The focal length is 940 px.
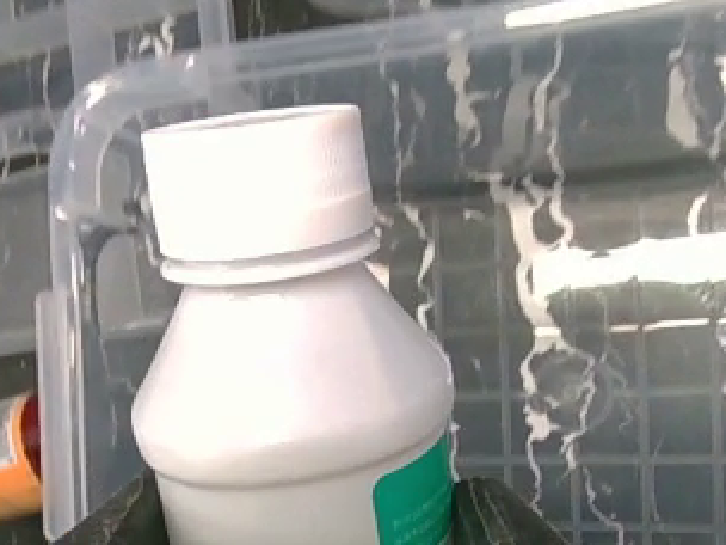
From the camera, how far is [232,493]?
11.9 cm

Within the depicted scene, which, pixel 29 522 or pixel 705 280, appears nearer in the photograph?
pixel 705 280

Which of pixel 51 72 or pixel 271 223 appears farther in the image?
pixel 51 72

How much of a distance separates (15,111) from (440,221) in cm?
18.4

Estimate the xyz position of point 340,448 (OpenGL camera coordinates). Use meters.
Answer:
(-0.003, -0.022, -0.117)

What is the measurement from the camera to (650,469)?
29.2cm

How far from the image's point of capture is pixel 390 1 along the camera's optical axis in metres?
0.34

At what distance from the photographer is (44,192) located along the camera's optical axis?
0.38 meters

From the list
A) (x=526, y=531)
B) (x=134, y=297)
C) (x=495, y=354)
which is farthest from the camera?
(x=495, y=354)

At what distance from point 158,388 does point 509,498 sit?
5.0 centimetres

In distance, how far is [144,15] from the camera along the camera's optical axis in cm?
36.9

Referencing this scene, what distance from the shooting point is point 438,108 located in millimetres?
231

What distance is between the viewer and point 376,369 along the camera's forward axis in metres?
0.12

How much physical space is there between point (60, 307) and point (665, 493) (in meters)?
0.19

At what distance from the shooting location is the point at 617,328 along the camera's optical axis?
0.30m

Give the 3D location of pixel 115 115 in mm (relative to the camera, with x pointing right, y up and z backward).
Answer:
(-59, 37, -229)

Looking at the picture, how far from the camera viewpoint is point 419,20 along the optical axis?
0.671 feet

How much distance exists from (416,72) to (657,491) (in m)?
0.16

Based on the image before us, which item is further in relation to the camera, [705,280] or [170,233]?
[705,280]

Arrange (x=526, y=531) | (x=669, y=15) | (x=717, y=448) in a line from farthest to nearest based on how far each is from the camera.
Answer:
(x=717, y=448) > (x=669, y=15) > (x=526, y=531)

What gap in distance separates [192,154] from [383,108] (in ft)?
0.37

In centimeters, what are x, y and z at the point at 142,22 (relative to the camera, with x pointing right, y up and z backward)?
(-8.4, 9.3, -37.0)
